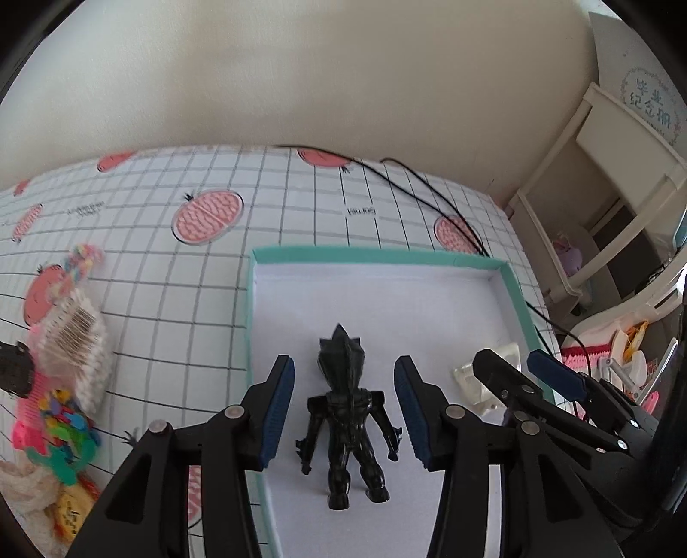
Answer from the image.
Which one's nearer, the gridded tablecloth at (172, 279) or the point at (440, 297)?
The gridded tablecloth at (172, 279).
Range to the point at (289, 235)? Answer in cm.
About 22.7 centimetres from the camera.
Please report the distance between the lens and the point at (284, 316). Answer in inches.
The depth is 7.5 inches.
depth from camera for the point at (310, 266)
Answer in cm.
Roughly 20.4 centimetres from the viewpoint.
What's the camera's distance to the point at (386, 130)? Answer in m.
That's 0.358 metres.
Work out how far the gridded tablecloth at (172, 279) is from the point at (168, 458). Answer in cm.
I get 16.7 centimetres.
